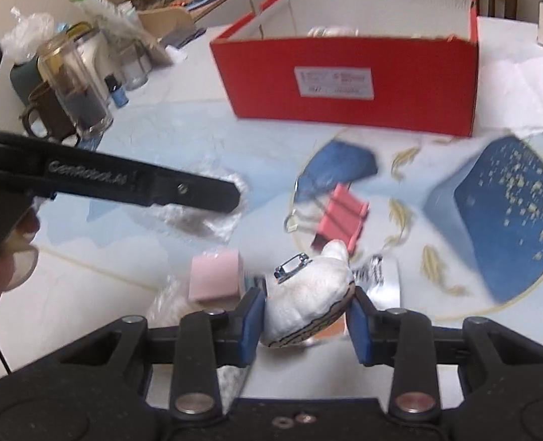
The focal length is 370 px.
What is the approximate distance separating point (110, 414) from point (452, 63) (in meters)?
0.333

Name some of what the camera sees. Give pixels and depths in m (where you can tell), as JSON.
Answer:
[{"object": "pink cube", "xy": [216, 277]}, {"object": "white plush toy", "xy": [309, 297], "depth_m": 0.129}]

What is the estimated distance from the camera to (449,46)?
0.866 feet

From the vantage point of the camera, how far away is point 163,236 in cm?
35.7

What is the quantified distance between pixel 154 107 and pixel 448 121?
0.436 metres

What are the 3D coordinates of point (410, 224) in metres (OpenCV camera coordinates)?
(0.111, 0.004, 0.287)

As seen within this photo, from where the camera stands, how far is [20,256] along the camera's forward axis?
0.169 metres

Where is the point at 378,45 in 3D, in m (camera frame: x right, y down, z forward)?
(0.092, -0.155, 0.295)

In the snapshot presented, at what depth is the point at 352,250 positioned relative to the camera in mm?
283

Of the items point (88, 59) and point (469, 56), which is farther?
point (88, 59)

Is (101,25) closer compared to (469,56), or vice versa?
(469,56)

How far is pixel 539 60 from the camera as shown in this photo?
1.266ft

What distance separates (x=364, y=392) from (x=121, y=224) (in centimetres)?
30.0

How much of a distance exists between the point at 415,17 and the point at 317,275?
18.27 inches

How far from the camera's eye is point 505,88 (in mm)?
363

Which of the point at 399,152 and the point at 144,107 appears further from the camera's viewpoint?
the point at 144,107

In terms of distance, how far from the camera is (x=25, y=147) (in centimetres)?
11.8

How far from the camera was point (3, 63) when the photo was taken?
655 mm
